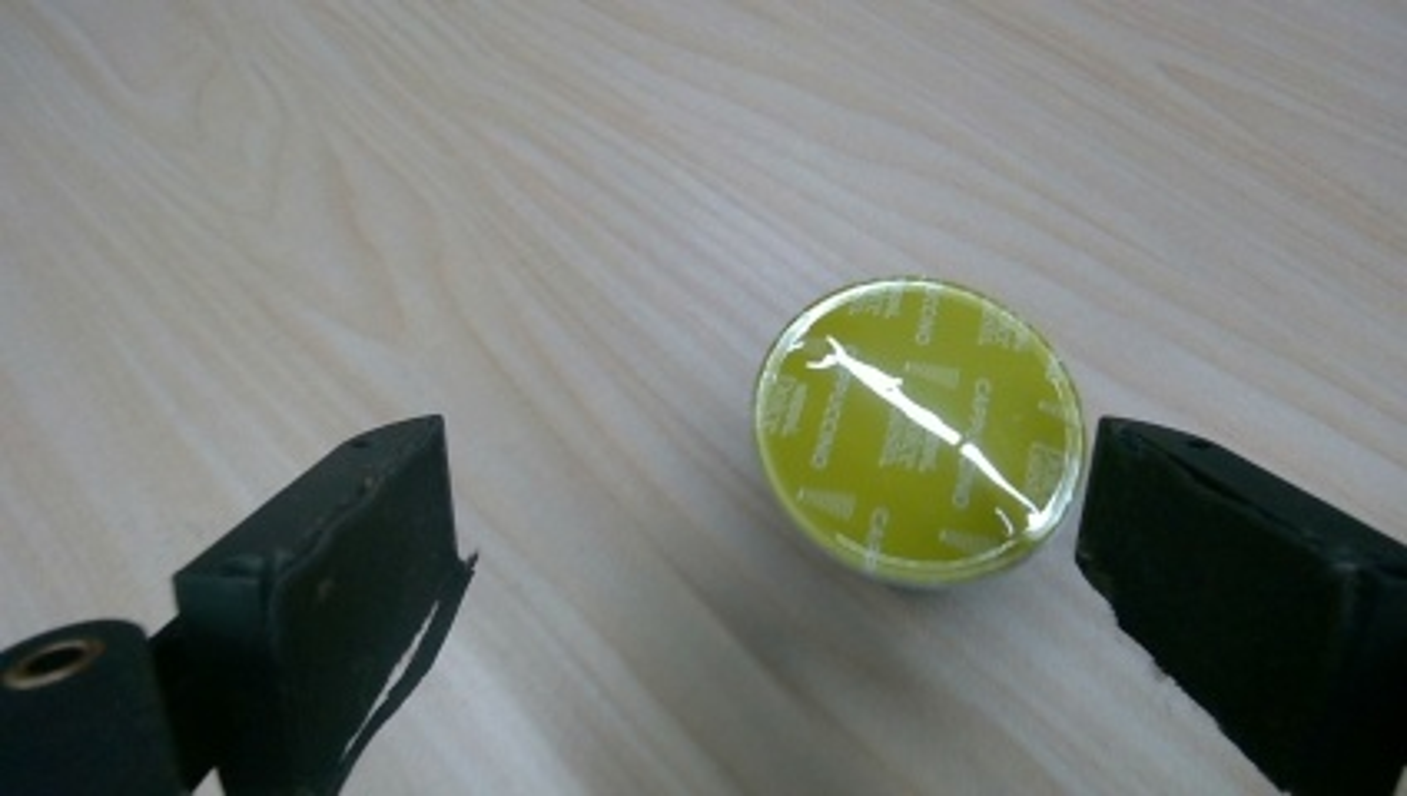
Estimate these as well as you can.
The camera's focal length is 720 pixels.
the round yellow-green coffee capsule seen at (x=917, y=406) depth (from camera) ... 11.3 cm.
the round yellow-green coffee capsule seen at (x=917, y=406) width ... 5.0 cm.
